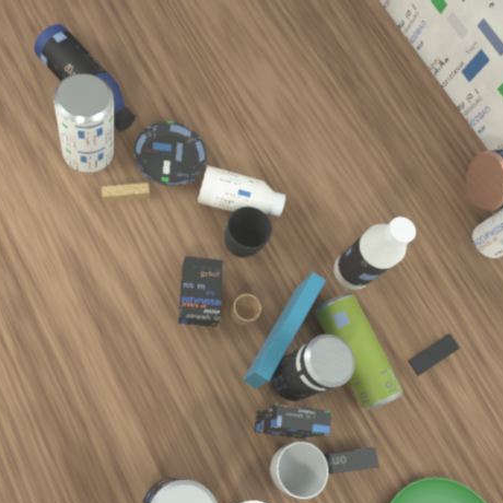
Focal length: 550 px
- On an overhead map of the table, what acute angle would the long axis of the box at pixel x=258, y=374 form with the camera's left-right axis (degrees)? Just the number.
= 60
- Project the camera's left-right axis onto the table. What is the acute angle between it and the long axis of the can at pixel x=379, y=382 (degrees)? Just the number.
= 65
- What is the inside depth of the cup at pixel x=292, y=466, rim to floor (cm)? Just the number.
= 4.9
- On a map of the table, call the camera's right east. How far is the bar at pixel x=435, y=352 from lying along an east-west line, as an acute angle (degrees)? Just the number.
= 32
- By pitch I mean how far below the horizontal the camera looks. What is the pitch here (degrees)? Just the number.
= 65
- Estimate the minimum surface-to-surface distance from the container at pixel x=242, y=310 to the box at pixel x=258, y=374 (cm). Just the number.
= 2.5
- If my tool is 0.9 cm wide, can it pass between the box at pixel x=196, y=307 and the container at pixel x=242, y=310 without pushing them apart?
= Yep
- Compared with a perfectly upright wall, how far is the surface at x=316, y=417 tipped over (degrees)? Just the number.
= 90
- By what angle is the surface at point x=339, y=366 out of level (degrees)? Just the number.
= 0
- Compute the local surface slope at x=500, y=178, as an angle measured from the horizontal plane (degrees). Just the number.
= 88
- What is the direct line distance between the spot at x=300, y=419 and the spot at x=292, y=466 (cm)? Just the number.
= 10.4
